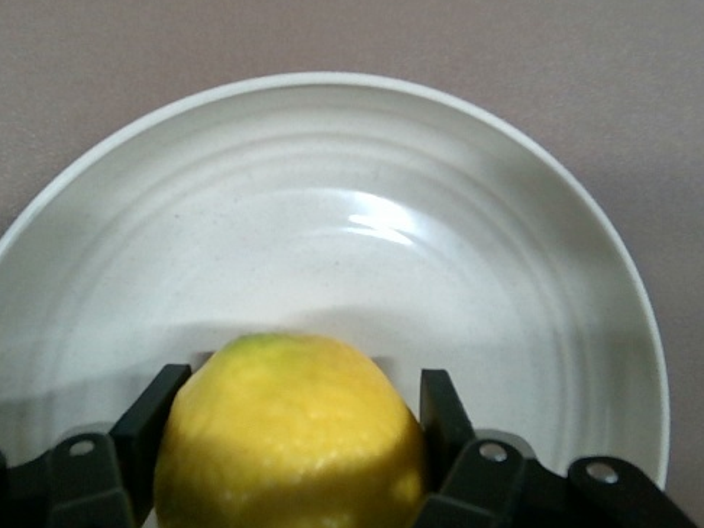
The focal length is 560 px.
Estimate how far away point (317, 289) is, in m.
0.161
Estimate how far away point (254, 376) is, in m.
0.128
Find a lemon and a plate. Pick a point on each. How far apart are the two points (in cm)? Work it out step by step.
Lemon: at (293, 438), depth ≈ 11.5 cm
Plate: at (370, 211), depth ≈ 16.3 cm
Gap across the image ≈ 4.9 cm
Depth gap = 16.3 − 11.5 = 4.8 cm
Total distance = √(gap across the image² + depth gap²) = √(4.9² + 4.8²) = 6.9 cm
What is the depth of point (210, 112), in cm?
14.6
